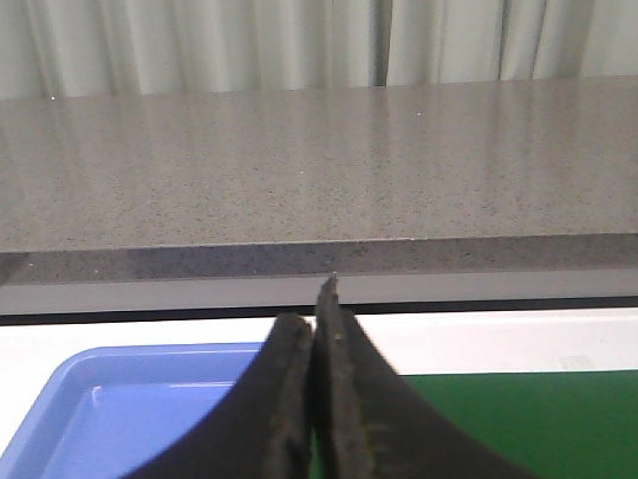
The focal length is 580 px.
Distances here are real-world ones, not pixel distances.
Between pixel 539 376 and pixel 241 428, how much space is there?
424 millimetres

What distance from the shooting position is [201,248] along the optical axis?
589mm

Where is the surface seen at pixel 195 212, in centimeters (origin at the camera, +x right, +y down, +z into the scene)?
(-13.9, -3.1, 65.3)

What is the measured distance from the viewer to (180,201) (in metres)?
0.680

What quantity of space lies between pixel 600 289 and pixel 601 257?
0.046 meters

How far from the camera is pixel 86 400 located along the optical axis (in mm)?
527

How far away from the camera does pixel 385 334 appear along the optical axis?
60.4cm

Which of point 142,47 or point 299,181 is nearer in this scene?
point 299,181

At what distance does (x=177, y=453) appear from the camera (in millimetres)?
66

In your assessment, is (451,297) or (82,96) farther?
(82,96)

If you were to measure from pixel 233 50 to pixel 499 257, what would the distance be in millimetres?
721

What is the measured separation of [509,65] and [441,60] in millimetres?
133

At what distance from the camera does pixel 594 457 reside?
0.385 meters

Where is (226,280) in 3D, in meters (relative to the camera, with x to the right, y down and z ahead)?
(-0.098, 0.043, 0.613)

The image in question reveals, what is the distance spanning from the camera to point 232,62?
110.8 cm

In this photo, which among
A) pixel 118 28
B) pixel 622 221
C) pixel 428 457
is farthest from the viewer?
pixel 118 28

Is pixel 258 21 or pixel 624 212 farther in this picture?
pixel 258 21

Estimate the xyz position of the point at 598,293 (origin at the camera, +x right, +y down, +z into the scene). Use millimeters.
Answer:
(293, 57, 621)

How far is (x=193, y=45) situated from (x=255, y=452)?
115.1 cm

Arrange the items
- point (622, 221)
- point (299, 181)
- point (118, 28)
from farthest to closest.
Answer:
point (118, 28), point (299, 181), point (622, 221)

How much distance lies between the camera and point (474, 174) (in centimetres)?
72.2

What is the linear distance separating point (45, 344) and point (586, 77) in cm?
103.9

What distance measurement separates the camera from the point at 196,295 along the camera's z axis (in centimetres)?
62.3
